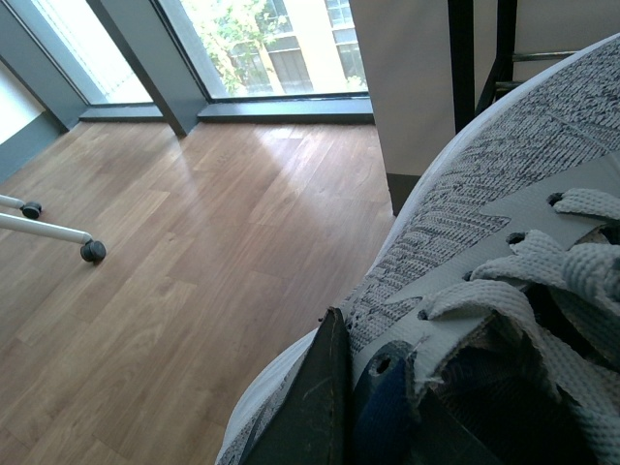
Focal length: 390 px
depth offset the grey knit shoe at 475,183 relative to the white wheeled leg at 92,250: -102.3 centimetres
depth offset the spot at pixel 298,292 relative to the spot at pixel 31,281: -38.6 centimetres
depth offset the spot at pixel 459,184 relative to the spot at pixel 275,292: -75.3 centimetres
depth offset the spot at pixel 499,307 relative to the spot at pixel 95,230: -123.9 centimetres
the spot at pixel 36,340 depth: 102.3 centimetres
